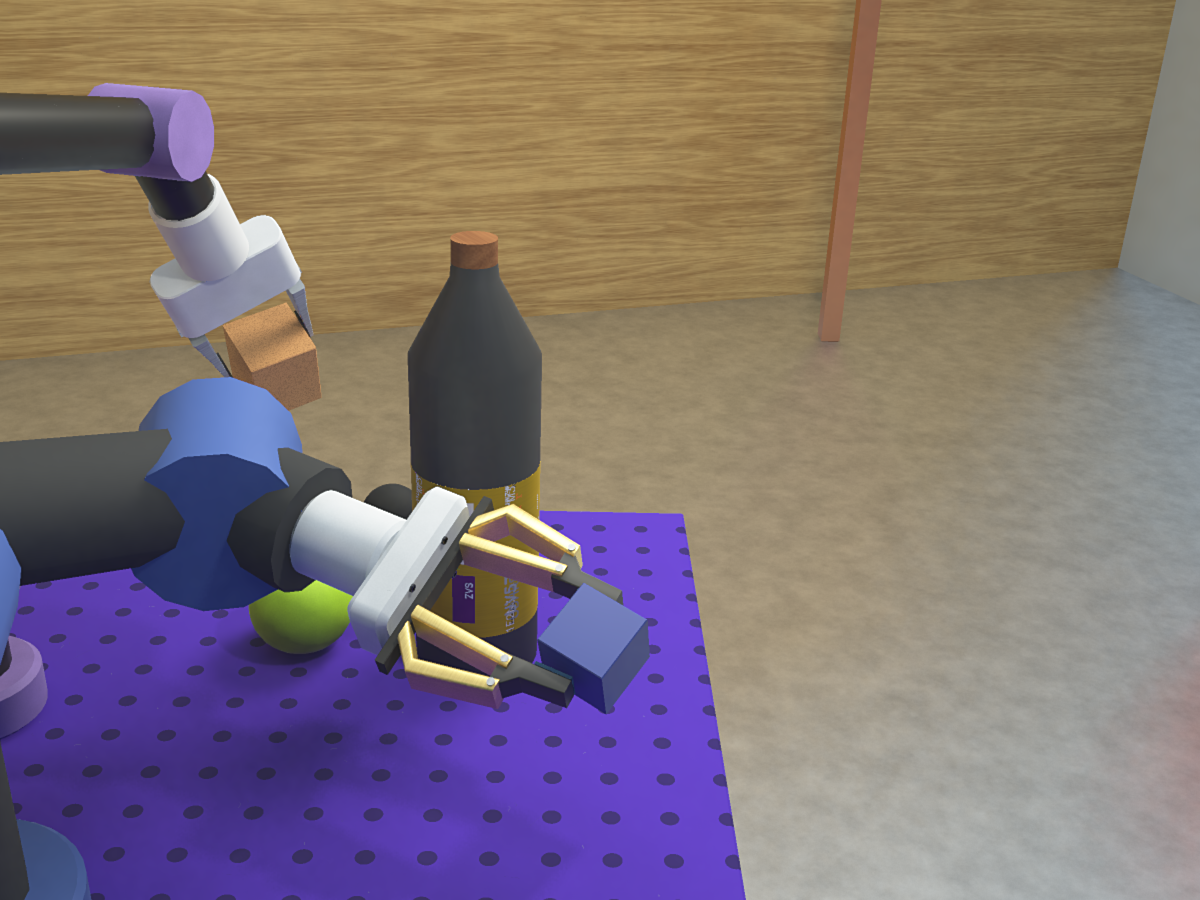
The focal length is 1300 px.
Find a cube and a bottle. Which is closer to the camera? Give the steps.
Cube: at (596, 646), depth ≈ 67.3 cm
Bottle: at (478, 436), depth ≈ 82.7 cm
Compare the depths: 67.3 < 82.7
Closer to the camera: cube
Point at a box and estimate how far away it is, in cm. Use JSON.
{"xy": [274, 355], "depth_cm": 117.6}
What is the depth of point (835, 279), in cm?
359.6
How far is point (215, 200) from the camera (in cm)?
101.9
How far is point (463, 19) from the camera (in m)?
3.359
